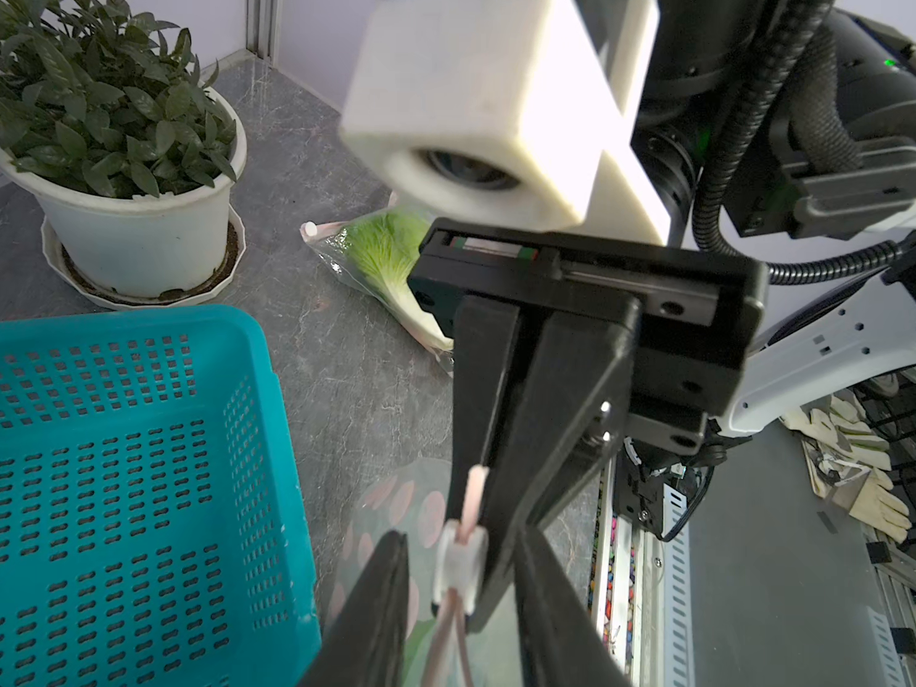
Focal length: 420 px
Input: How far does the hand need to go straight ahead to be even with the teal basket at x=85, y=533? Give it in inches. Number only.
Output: 6
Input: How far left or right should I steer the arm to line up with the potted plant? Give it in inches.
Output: 10 left
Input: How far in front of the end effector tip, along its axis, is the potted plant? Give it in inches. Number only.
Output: 10
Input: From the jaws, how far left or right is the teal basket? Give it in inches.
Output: 11 left
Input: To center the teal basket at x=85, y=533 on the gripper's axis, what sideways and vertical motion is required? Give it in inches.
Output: 11 left, then 7 down
